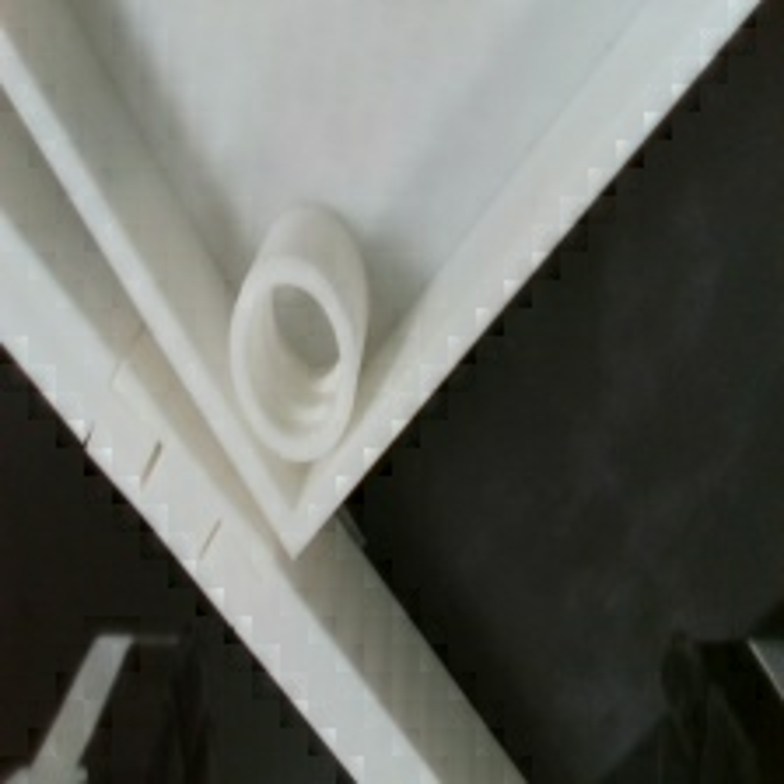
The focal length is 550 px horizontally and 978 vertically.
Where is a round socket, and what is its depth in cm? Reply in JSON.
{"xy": [309, 334], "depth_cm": 16.2}
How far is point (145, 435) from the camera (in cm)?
14.9
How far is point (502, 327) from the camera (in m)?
0.16
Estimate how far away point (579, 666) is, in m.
0.19
